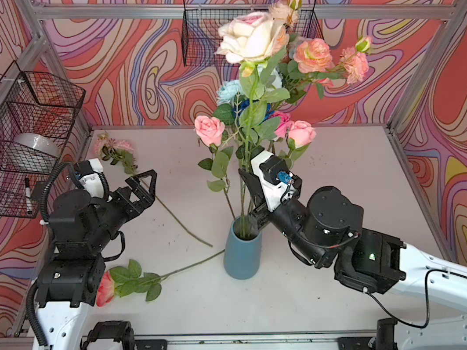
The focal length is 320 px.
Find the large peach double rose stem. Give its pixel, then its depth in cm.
(313, 61), 66.7 cm
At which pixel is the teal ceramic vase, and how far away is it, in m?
(241, 261), 0.891 m
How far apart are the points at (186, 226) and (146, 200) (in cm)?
38.8
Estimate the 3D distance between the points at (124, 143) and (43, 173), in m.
0.367
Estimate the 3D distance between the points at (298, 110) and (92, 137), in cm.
79.2
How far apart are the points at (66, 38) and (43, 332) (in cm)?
85.7
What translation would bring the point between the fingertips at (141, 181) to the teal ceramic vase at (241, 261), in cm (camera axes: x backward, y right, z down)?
-18.8, 22.7, 23.5
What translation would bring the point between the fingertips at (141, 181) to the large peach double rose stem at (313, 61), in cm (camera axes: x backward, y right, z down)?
3.6, 36.6, -25.0
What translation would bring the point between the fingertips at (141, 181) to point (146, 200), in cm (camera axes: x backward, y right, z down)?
9.5, 3.4, 2.9
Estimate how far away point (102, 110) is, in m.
1.211
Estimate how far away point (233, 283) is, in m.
0.853
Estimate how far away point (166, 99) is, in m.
1.186
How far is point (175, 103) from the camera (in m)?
1.207
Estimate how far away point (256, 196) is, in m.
0.521
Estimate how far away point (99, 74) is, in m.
1.098
